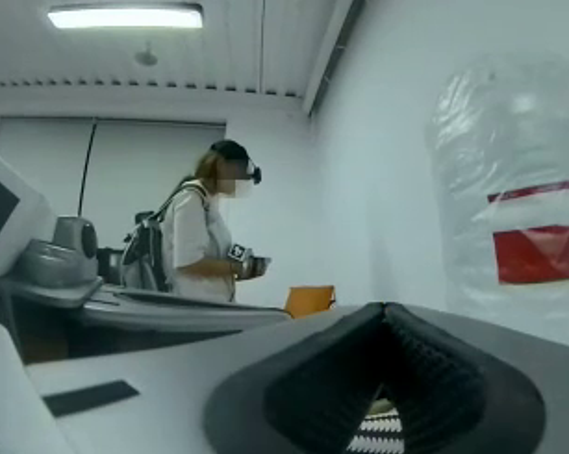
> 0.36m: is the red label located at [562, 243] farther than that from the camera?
no
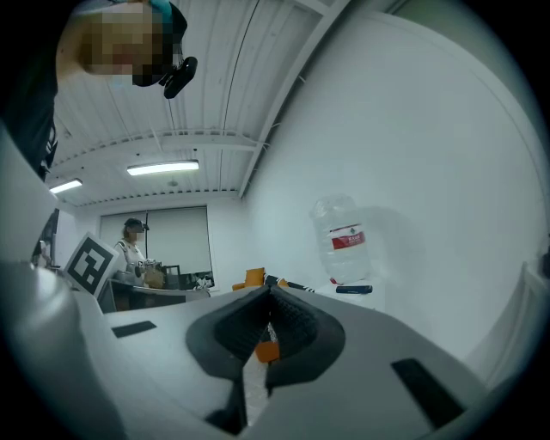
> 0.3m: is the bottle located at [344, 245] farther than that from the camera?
yes
